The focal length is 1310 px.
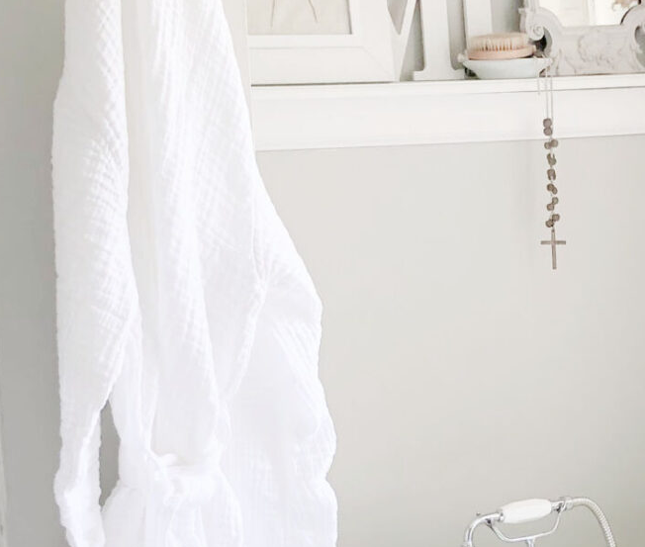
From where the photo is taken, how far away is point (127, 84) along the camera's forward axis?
4.32 ft

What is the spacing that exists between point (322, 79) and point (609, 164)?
0.64 meters

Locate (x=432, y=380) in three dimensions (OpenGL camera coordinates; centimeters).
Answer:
(21, -20, -247)

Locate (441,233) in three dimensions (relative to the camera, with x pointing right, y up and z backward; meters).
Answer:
(0.22, 0.07, -2.45)

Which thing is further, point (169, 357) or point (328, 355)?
point (328, 355)

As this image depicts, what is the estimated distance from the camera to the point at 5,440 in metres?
1.40

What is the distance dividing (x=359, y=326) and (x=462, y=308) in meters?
0.21

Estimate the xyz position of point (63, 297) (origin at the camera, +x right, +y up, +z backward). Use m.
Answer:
(-0.25, -0.02, -1.29)

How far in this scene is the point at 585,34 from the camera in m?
2.52

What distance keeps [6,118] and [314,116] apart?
39.5 inches

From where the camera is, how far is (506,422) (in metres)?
2.53

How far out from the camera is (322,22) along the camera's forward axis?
2321 mm

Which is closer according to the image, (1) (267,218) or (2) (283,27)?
(1) (267,218)

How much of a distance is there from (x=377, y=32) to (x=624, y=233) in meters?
0.67

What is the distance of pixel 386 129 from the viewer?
2.38 meters

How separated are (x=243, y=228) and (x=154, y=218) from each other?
96 millimetres

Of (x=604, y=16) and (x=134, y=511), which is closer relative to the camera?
(x=134, y=511)

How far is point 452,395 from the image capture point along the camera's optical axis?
2.49m

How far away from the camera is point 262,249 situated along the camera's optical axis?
136 centimetres

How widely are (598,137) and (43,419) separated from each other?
1471 millimetres

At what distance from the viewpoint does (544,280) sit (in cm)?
254
